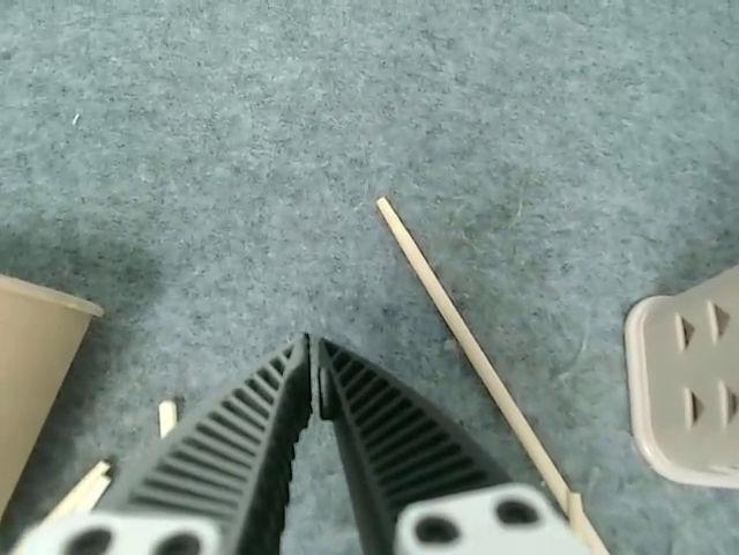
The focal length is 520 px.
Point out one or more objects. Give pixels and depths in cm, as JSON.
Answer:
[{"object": "chopstick", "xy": [473, 359], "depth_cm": 19.0}]

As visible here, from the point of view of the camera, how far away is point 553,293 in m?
0.20

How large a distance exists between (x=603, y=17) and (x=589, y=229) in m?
0.10

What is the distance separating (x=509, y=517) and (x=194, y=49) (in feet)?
0.67

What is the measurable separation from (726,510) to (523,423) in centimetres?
8.4

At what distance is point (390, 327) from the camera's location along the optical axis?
0.634 feet

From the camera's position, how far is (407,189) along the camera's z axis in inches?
8.16

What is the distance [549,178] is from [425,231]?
5.8cm

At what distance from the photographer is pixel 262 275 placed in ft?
0.63

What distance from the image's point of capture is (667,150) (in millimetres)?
225

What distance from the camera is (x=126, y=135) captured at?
0.20 m

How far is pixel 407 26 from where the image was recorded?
226 mm

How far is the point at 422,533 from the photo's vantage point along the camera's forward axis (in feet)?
0.24

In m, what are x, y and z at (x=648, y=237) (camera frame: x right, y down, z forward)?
(0.117, -0.015, 0.214)

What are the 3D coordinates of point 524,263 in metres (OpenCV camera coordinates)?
(0.065, -0.005, 0.205)
